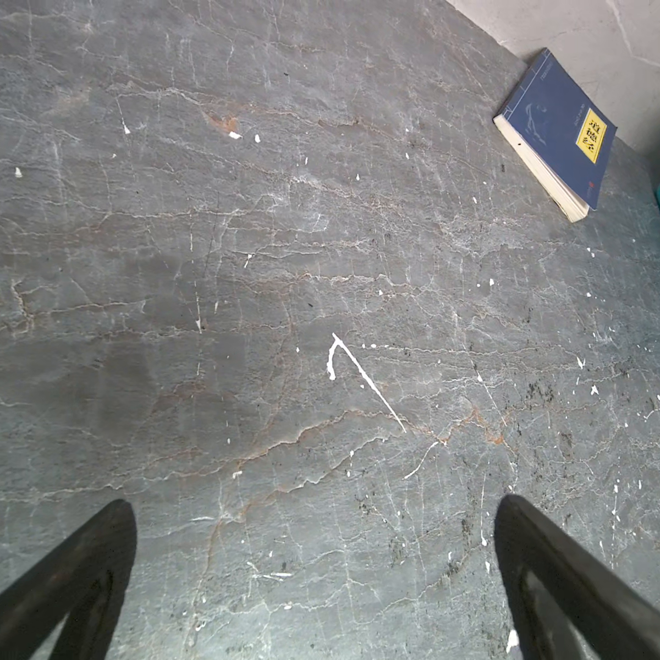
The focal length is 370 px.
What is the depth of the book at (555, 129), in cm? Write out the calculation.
Physical size: about 12.8 cm
Endpoints: (518, 85), (600, 183)
Size in pixels = sqrt((600 - 518)^2 + (183 - 85)^2) = 128 px
Distance = focal length * physical size / size in pixels = 370 * 12.8 / 128 = 37.0 cm
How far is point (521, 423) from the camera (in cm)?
26.6
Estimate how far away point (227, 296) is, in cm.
19.3
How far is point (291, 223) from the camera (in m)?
0.222
